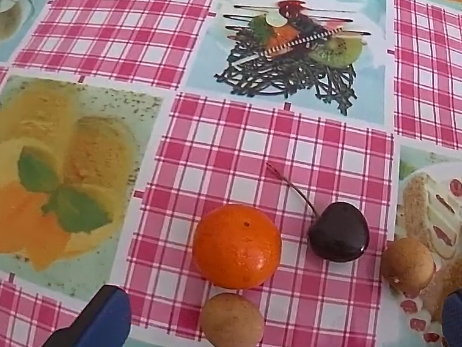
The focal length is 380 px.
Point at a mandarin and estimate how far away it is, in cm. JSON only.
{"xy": [234, 243], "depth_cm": 14.4}
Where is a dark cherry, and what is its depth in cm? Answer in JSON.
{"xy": [339, 232], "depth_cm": 16.2}
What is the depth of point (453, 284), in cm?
17.9
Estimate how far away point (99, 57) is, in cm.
20.2
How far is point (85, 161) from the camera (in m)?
0.178
